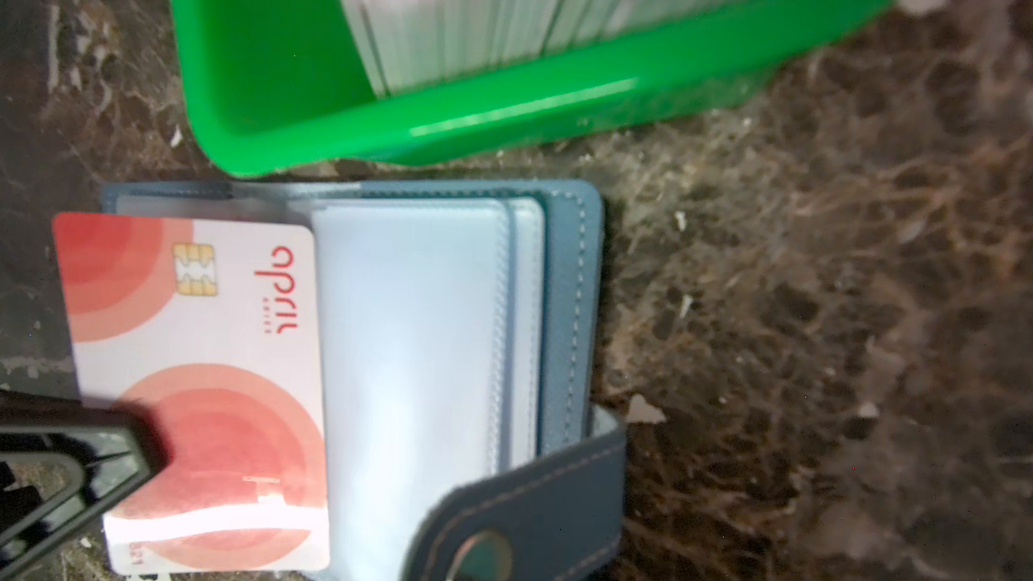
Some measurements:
* **the credit card grip opening (cm):** 5.4
* **the credit card span (cm):** 8.4
* **distance the credit card seen at column 209, row 352 to the open card holder seen at column 419, row 352 (cm):** 5.2
